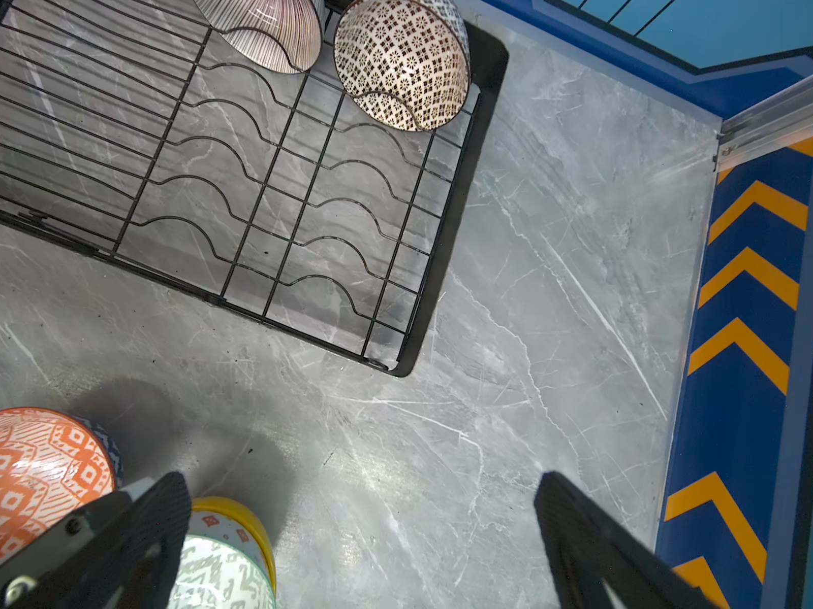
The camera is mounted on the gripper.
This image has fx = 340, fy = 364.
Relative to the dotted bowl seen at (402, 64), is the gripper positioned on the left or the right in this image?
left
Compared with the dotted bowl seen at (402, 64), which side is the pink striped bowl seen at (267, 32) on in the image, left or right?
left
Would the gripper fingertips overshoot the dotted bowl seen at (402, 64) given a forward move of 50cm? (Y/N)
Y
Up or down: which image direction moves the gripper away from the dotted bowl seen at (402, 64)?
down
